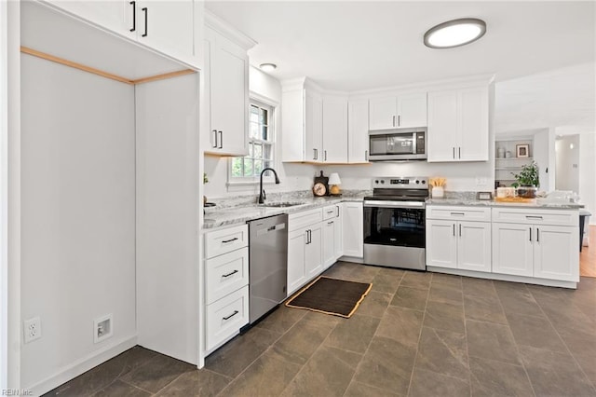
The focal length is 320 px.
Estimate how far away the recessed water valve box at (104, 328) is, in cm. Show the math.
Endpoints: (111, 314), (94, 342)
True span ~ 20.7 cm
Span in the image = sqrt((111 - 94)**2 + (342 - 314)**2) = 33 px
Distance = focal length * true span / span in the image = 320 * 20.7 / 33 = 200.7 cm
